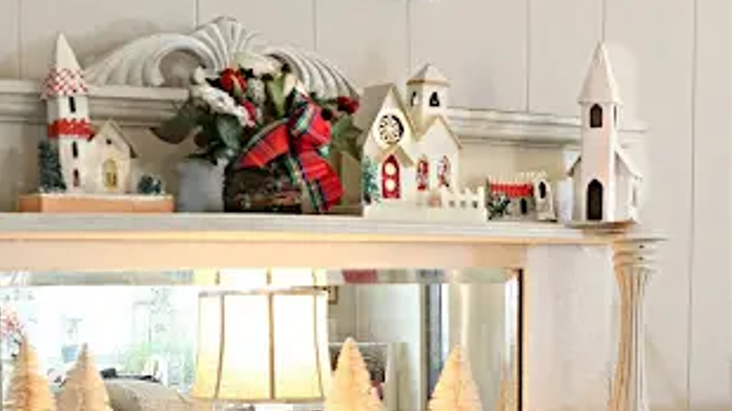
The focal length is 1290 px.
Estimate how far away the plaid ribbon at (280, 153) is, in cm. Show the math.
Opposite edges: (290, 95), (289, 211)
Physical size ≈ 13.7 cm
Size in the image = sqrt((290 - 289)^2 + (211 - 95)^2) = 116 px
Distance from the camera = focal length * physical size / size in the image = 1290 * 13.7 / 116 = 152.4 cm
